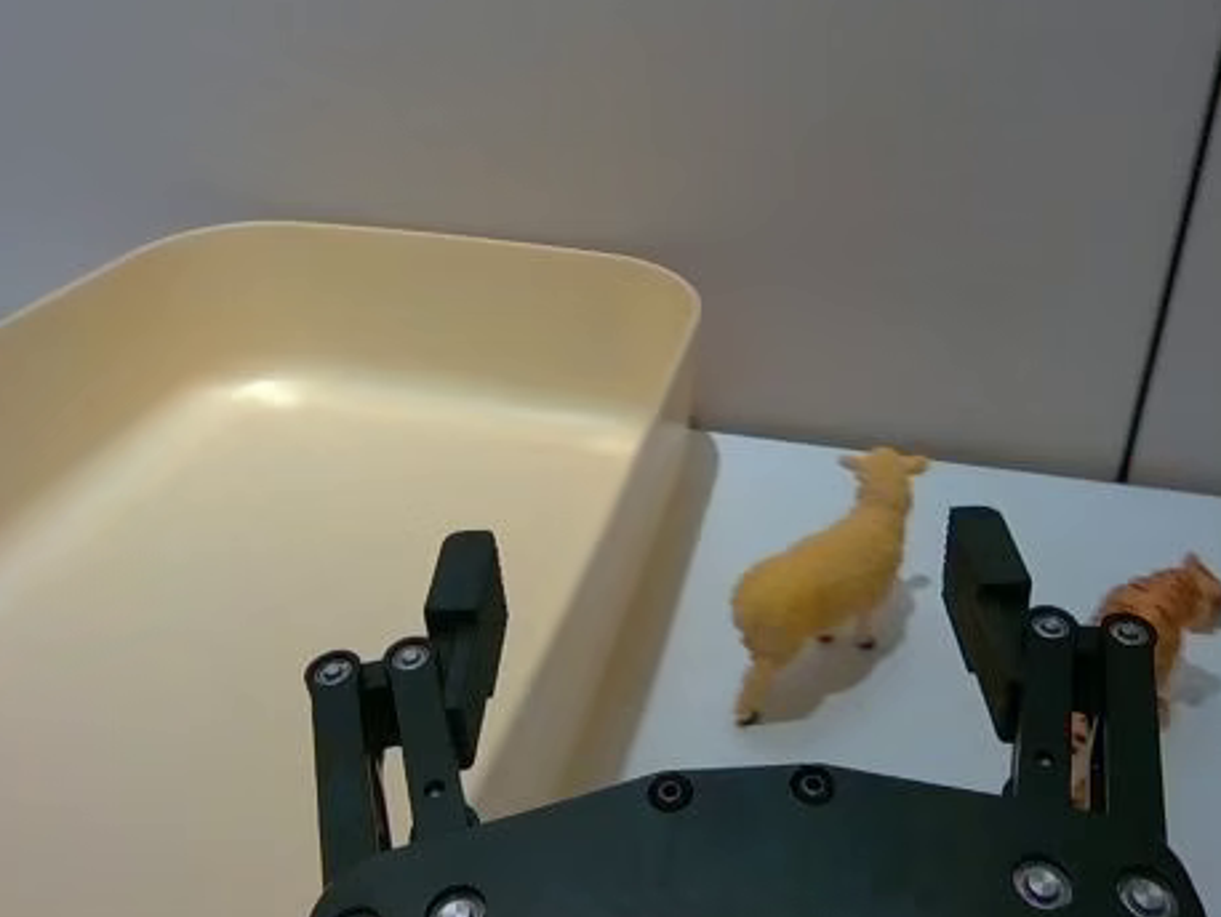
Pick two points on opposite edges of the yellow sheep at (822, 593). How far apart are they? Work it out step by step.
True size ≈ 8.7 cm
Edge pixels: (739, 691), (913, 489)
Apparent size = sqrt((913 - 739)^2 + (691 - 489)^2) = 267 px
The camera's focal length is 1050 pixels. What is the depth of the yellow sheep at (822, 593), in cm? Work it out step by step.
Distance from the camera = focal length * true size / apparent size = 1050 * 8.7 / 267 = 34.2 cm
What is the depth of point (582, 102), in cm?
42.9
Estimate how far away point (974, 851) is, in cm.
10.6
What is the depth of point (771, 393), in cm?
47.2
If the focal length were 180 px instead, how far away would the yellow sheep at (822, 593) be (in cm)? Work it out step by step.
Distance from the camera = focal length * true size / apparent size = 180 * 8.7 / 267 = 5.9 cm
